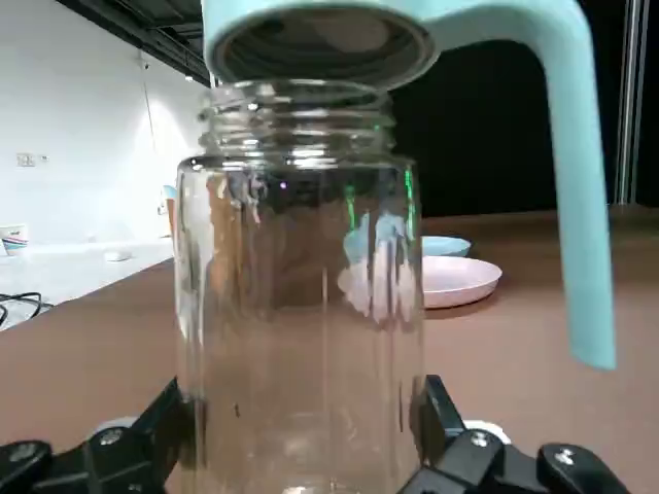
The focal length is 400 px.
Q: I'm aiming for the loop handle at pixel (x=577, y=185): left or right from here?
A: right
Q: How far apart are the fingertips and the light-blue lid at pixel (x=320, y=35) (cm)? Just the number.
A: 12
